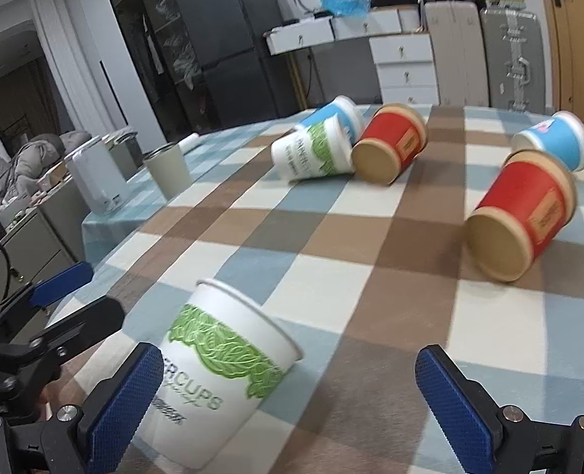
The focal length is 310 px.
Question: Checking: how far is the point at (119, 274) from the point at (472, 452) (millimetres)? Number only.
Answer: 368

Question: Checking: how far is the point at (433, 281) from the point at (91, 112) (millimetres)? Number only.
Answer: 3617

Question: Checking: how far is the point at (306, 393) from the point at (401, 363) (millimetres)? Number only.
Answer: 55

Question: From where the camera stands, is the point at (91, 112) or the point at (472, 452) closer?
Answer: point at (472, 452)

